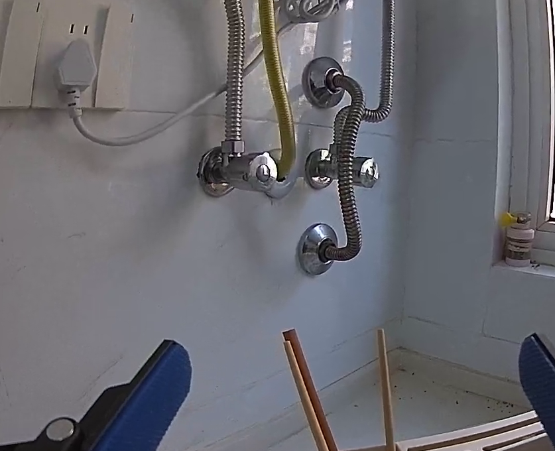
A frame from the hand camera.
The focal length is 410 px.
What's farther from the viewpoint: the spot at (545, 361) or the spot at (525, 235)?
Options: the spot at (525, 235) | the spot at (545, 361)
the spot at (525, 235)
Does the spot at (219, 76) or the spot at (529, 58) sit farther from the camera?
Options: the spot at (219, 76) | the spot at (529, 58)
the spot at (529, 58)
I want to know how far the spot at (62, 29) is from the camera.
Options: 47.1 centimetres | 26.9 centimetres
26.9 centimetres
In three-dimensional space, how far apart are the spot at (545, 361) and the spot at (11, 306)?
Options: 35.1 centimetres | 17.6 centimetres
35.1 centimetres
Is the spot at (540, 144) farther from the camera than the spot at (11, 306), or is it the other way around?
Options: the spot at (11, 306) | the spot at (540, 144)
the spot at (540, 144)
